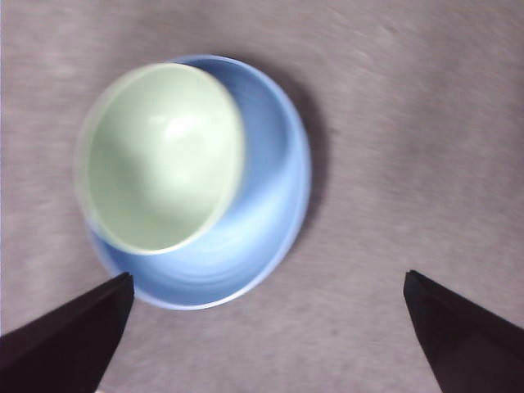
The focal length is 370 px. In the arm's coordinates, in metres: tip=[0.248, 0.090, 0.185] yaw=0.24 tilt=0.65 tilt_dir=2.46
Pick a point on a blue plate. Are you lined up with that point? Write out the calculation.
Blue plate: pixel (206, 273)
Where the gripper would land, going straight down: (359, 263)
Gap right in the picture: about -0.120 m
Gap up in the picture: about -0.011 m
Picture right, in the arm's axes = (cos(yaw), sin(yaw)) = (cos(0.24), sin(0.24)) = (0.971, 0.238)
Picture up, in the arm's axes = (-sin(yaw), cos(yaw)) = (-0.238, 0.971)
Move = gap right * picture right + gap up * picture up = -0.120 * (0.971, 0.238) + (-0.011) * (-0.238, 0.971) = (-0.114, -0.039) m
New position = tip + move = (0.248, 0.090) + (-0.114, -0.039) = (0.134, 0.051) m
Length of the move = sqrt((-0.114)^2 + (-0.039)^2) = 0.120 m
Lined up (within 0.02 m)? 0.120 >= 0.02, so no
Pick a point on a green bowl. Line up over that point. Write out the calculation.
Green bowl: pixel (160, 155)
Where the gripper would land, going straight down: (359, 263)
Gap right in the picture: about -0.167 m
Gap up in the picture: about 0.090 m
Picture right, in the arm's axes = (cos(yaw), sin(yaw)) = (cos(0.24), sin(0.24)) = (0.971, 0.238)
Picture up, in the arm's axes = (-sin(yaw), cos(yaw)) = (-0.238, 0.971)
Move = gap right * picture right + gap up * picture up = -0.167 * (0.971, 0.238) + 0.090 * (-0.238, 0.971) = (-0.184, 0.048) m
New position = tip + move = (0.248, 0.090) + (-0.184, 0.048) = (0.064, 0.138) m
Length of the move = sqrt((-0.184)^2 + 0.048^2) = 0.190 m
Already lined up (within 0.02 m)? 0.190 >= 0.02, so no
